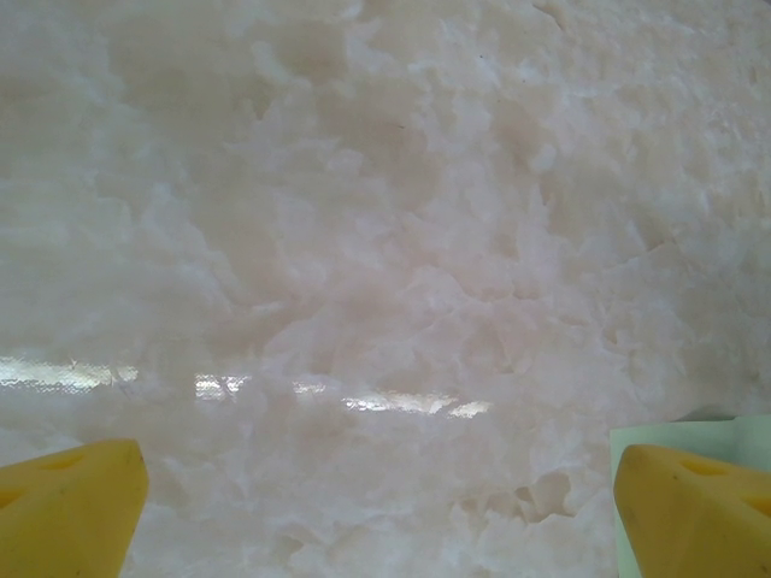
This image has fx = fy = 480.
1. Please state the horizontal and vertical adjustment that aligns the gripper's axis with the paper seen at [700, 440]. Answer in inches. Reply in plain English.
Move 8.8 inches right and 6.5 inches down.
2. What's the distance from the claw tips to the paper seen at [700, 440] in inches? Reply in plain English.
approx 13.1 inches
